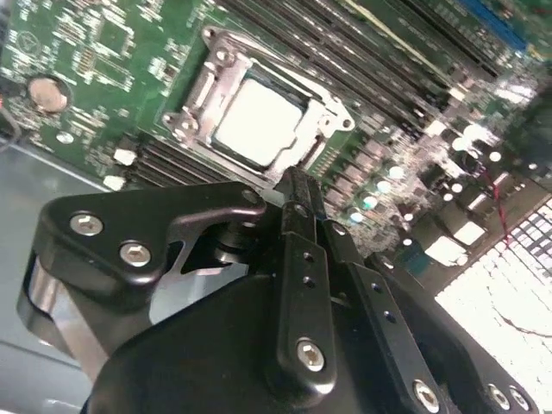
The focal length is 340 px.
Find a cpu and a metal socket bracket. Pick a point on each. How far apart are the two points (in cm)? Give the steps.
Cpu: at (259, 121), depth ~ 20.4 cm
Metal socket bracket: at (194, 91), depth ~ 19.9 cm
Gap in the image plane ~ 4.1 cm
Depth gap = 20.4 - 19.9 = 0.5 cm
Straight-line distance = sqrt(gap in the image plane**2 + depth gap**2) = sqrt(4.1**2 + 0.5**2) = 4.1 cm
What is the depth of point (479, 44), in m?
0.19
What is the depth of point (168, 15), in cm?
18.3
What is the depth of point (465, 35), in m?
0.19
